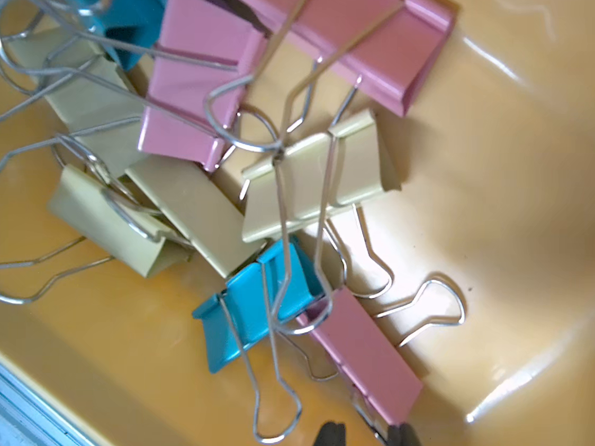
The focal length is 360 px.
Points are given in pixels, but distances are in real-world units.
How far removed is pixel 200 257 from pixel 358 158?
0.09 m

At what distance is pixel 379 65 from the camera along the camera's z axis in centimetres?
9.8

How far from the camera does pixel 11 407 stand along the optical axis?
0.35 metres

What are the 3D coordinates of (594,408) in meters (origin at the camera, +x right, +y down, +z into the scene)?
(0.091, 0.053, 0.094)

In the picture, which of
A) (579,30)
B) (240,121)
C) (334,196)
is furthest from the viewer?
(240,121)

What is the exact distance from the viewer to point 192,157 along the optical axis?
0.14 meters

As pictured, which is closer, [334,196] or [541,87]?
[541,87]

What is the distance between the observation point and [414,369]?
13.6 centimetres

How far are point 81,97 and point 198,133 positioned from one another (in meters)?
0.04

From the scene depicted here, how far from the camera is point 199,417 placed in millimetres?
131

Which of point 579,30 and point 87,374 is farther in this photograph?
point 87,374

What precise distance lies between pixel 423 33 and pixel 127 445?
14.6cm

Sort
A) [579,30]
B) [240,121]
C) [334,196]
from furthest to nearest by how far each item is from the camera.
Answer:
[240,121] > [334,196] > [579,30]

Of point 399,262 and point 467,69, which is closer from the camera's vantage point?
point 467,69

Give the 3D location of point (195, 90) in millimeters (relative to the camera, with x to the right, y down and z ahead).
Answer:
(-32, -40, 127)

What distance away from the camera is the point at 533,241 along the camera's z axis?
101 millimetres

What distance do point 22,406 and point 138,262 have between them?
0.29m

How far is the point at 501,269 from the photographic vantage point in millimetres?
109

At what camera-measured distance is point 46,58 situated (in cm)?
14.1

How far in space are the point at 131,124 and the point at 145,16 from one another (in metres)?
0.03

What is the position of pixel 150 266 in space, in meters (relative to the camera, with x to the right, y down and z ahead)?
(-0.054, 0.016, 0.145)

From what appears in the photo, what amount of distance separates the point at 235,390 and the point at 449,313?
0.282ft

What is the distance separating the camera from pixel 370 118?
0.11 metres
